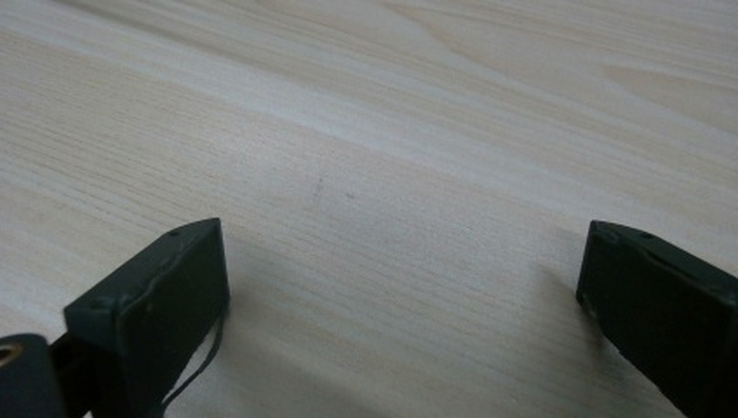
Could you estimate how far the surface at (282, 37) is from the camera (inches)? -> 5.9 in
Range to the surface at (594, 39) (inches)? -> 5.9 in
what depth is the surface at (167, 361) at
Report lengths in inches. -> 2.5 in
